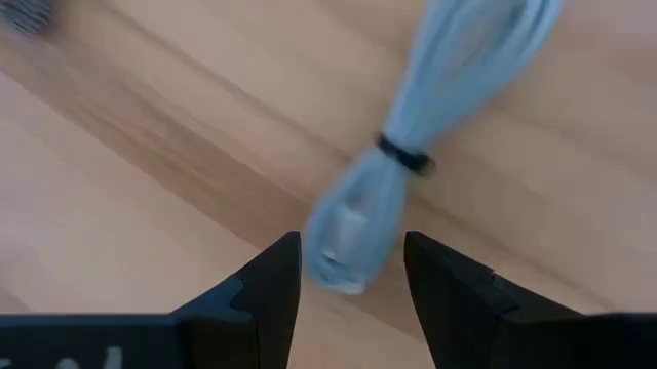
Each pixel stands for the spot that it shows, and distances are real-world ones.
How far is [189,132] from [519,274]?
135mm

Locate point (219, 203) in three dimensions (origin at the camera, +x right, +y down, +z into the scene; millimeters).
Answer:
(-44, 7, 138)

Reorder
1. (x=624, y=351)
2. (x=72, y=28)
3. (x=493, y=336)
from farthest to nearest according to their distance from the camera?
(x=72, y=28), (x=493, y=336), (x=624, y=351)

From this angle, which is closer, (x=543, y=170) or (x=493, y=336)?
(x=493, y=336)

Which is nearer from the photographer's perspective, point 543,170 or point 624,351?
point 624,351

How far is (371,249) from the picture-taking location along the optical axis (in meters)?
0.11

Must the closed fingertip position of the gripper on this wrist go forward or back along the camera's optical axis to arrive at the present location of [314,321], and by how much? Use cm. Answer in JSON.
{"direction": "forward", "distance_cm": 2.8}

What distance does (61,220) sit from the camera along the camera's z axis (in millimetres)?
163

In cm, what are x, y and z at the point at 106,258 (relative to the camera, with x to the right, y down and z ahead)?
(-10.7, 3.5, 16.0)

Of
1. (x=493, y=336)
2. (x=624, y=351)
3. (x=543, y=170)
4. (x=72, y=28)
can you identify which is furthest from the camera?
(x=72, y=28)

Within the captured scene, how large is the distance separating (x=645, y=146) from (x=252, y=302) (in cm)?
11.9

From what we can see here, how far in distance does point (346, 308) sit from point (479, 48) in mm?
103

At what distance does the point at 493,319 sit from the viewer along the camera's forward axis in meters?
0.06

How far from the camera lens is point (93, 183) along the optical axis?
0.15m

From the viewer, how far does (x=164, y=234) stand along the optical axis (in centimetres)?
14.8

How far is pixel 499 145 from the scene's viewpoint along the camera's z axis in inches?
4.22

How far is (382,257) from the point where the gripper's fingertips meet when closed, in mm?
12

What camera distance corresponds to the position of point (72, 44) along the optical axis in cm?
14.1

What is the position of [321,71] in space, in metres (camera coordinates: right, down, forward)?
(-0.001, -0.041, 0.117)

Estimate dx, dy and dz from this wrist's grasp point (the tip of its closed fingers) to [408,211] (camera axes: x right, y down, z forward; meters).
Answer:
(0.019, -0.010, 0.010)

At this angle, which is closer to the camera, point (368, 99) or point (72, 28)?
point (368, 99)

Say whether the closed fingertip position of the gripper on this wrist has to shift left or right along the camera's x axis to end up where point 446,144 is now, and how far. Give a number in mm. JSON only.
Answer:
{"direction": "right", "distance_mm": 30}

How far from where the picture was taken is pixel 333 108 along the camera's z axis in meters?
0.12

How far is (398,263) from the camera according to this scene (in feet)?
0.41

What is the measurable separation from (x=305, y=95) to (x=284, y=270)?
68 millimetres

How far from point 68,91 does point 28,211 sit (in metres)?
0.07

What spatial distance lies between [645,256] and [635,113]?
4.5 cm
